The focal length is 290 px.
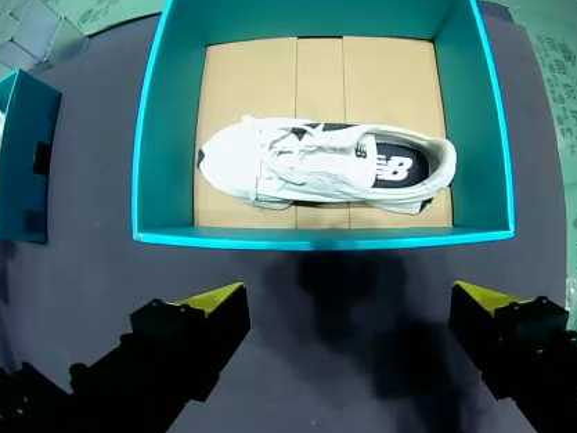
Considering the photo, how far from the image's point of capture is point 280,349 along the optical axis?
0.383 m

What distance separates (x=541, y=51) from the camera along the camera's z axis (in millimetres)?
994

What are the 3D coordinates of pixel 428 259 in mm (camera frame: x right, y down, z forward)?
(184, 62, 360)

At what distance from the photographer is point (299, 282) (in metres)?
0.381

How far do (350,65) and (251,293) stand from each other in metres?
0.344

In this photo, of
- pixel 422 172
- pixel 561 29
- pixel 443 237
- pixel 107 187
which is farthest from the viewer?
pixel 561 29

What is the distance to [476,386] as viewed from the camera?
343 mm

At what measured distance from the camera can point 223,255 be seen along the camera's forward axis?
1.296ft

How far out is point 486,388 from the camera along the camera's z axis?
1.116ft

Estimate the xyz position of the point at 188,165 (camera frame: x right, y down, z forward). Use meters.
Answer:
(-0.137, -0.065, 0.380)

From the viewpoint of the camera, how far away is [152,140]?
28.3cm

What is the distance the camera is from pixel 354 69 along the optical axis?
365mm

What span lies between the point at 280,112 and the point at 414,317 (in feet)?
1.098

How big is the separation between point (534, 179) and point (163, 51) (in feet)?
1.806

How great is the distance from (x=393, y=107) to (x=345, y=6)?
154 millimetres

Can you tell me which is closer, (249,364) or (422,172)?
(422,172)

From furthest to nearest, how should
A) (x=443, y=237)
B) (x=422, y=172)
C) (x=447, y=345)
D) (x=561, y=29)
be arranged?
1. (x=561, y=29)
2. (x=447, y=345)
3. (x=422, y=172)
4. (x=443, y=237)

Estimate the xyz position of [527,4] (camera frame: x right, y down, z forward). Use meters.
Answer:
(1.425, -1.313, 0.993)

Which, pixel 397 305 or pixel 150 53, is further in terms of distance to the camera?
pixel 150 53

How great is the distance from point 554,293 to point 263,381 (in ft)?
1.599

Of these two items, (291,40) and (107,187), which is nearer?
(291,40)

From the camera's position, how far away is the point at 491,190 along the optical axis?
0.248m

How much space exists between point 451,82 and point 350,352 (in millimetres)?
393
